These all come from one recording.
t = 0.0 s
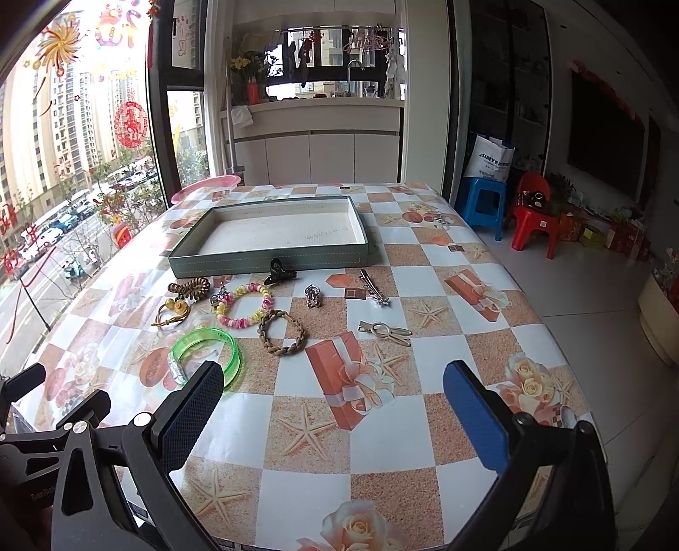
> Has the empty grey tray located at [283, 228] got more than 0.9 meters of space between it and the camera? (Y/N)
N
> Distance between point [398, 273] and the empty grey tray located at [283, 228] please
0.228 meters
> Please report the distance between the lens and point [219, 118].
1.330 meters
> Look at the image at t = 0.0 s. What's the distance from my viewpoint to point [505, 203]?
1.568 meters
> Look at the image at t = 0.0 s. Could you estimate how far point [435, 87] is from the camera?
1.077 meters
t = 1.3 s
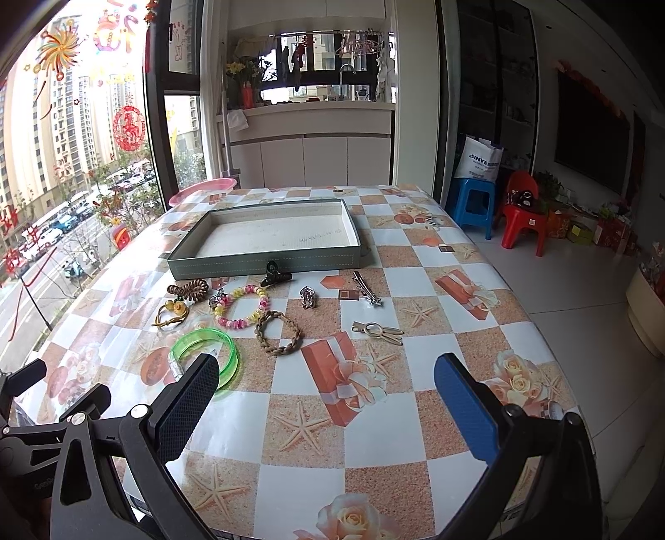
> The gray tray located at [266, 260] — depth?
0.342 meters
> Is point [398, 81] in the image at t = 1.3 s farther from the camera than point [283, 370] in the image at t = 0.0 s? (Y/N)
Y
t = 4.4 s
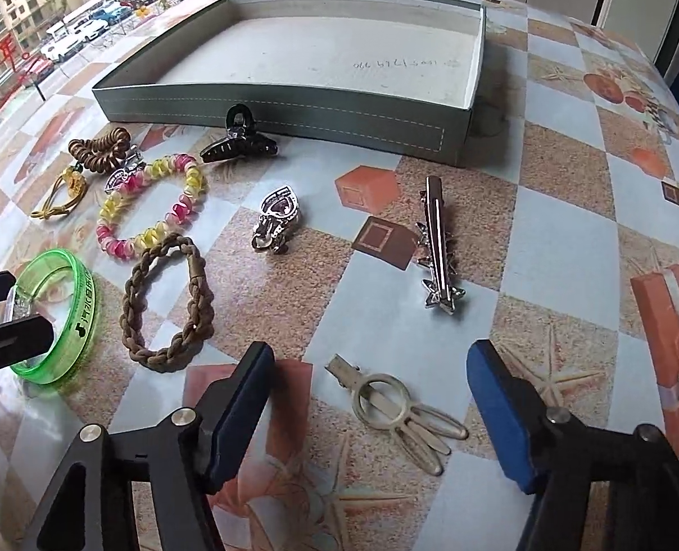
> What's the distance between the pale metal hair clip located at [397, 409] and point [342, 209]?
0.092 meters
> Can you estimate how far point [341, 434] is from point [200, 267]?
0.093 meters
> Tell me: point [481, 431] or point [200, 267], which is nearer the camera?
point [481, 431]
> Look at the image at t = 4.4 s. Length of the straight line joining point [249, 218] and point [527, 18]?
0.415 meters
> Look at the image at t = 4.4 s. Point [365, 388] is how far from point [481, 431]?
0.045 meters
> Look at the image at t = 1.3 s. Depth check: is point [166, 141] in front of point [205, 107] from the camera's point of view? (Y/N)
Y
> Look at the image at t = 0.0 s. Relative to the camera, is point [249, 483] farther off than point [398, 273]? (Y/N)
N
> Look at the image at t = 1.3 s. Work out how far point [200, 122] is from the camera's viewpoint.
1.375 meters
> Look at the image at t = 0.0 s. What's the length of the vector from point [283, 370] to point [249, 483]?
0.109 meters
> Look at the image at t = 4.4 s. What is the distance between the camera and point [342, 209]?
0.160 meters
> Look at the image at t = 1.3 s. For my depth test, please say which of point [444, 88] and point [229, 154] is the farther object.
point [229, 154]
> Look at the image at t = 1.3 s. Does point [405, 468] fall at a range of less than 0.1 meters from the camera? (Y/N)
N
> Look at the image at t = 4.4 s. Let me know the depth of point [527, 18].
0.291 meters
